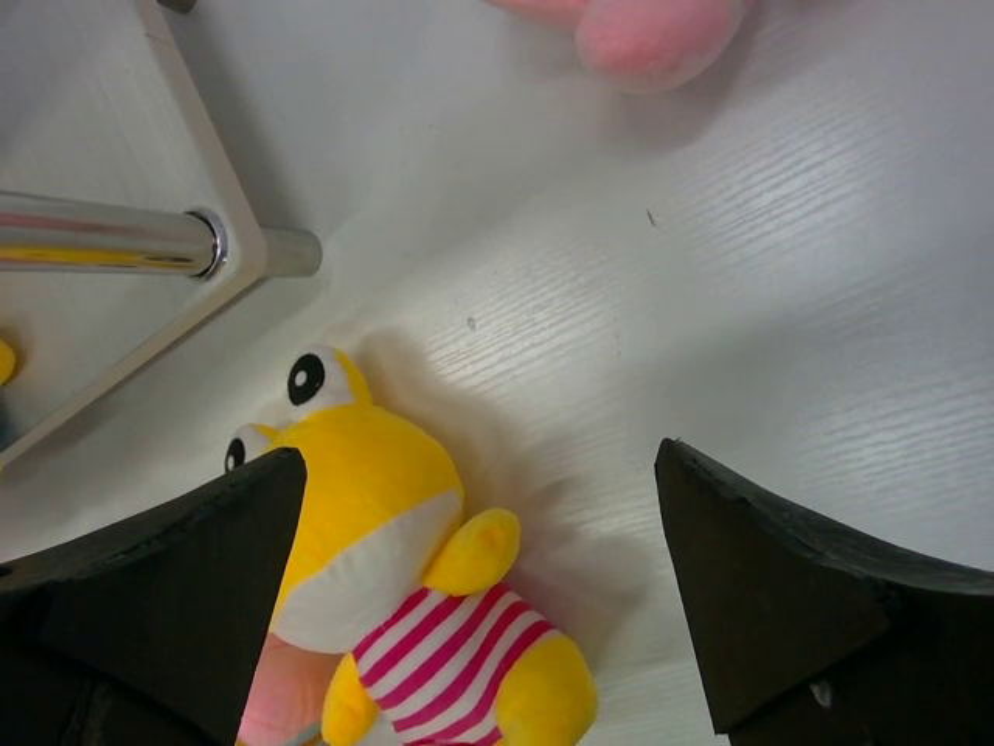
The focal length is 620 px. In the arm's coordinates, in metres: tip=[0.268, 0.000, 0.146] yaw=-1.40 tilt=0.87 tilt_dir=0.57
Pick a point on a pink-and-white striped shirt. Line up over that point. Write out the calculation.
Pink-and-white striped shirt: pixel (437, 661)
Spot straight below the gripper: (613, 396)
Error right in the image: about -0.051 m
Error up in the image: about -0.098 m
Image right, in the arm's axes = (cos(yaw), sin(yaw)) = (cos(-1.40), sin(-1.40)) = (0.170, -0.985)
Image up, in the arm's axes = (-sin(yaw), cos(yaw)) = (0.985, 0.170)
Move = error right * image right + error up * image up = -0.051 * (0.170, -0.985) + (-0.098) * (0.985, 0.170) = (-0.105, 0.034) m
Goal = tip + move = (0.268, 0.000) + (-0.105, 0.034) = (0.163, 0.034) m
Length of the move = sqrt((-0.105)^2 + 0.034^2) = 0.110 m
Already lined up (within 0.02 m)? 0.110 >= 0.02, so no
